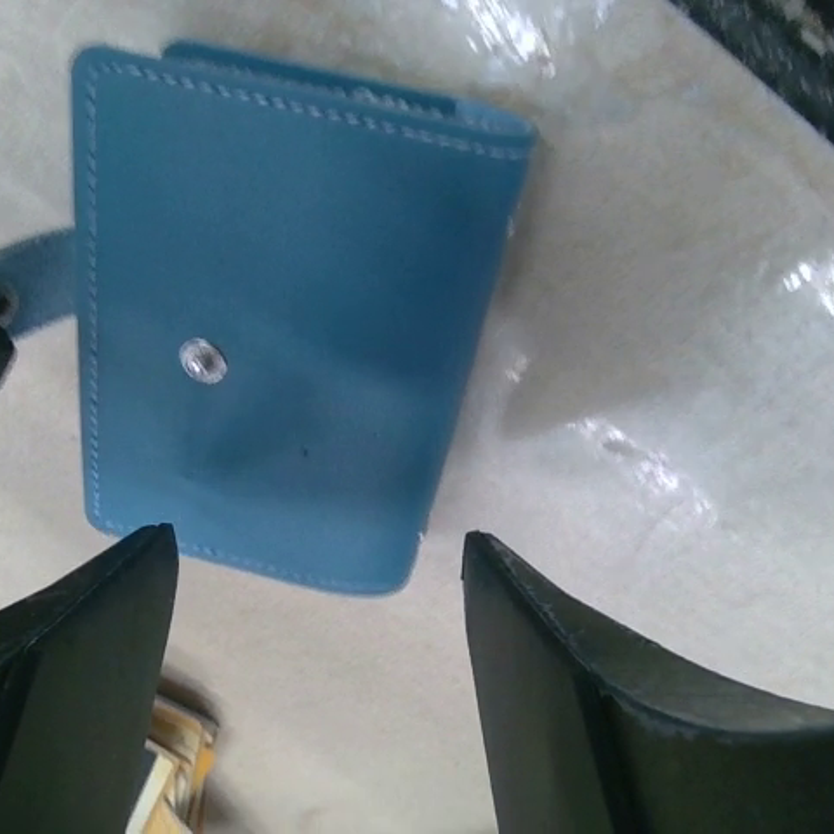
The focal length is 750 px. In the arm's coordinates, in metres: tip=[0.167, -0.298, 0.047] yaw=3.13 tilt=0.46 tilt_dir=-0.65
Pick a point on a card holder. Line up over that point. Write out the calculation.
Card holder: at (287, 332)
Spot straight below the gripper: (337, 515)
Offset right in the image ≈ -0.009 m
Offset up in the image ≈ 0.041 m
Image right, in the arm's axes = (cos(yaw), sin(yaw)) = (cos(3.13), sin(3.13)) = (-1.000, 0.012)
Image up, in the arm's axes = (-sin(yaw), cos(yaw)) = (-0.012, -1.000)
Move = offset right × image right + offset up × image up = -0.009 × (-1.000, 0.012) + 0.041 × (-0.012, -1.000) = (0.009, -0.041) m
New position = tip + move = (0.167, -0.298) + (0.009, -0.041) = (0.176, -0.339) m
Distance to move = √(0.009² + (-0.041)²) = 0.042 m
Already lined up (within 0.02 m)? 0.042 ≥ 0.02, so no
